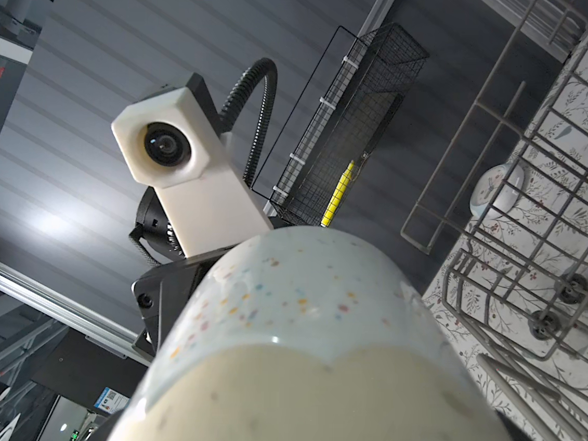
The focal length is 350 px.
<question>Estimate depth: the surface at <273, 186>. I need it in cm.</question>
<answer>77.0 centimetres</answer>
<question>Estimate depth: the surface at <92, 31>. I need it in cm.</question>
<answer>72.8 centimetres</answer>
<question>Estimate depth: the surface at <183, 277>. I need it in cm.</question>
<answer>16.7 centimetres</answer>
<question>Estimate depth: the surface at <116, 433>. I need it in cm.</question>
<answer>5.8 centimetres</answer>
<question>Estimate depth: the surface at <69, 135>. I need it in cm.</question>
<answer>75.6 centimetres</answer>
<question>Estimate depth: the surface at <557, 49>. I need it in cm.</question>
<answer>74.2 centimetres</answer>
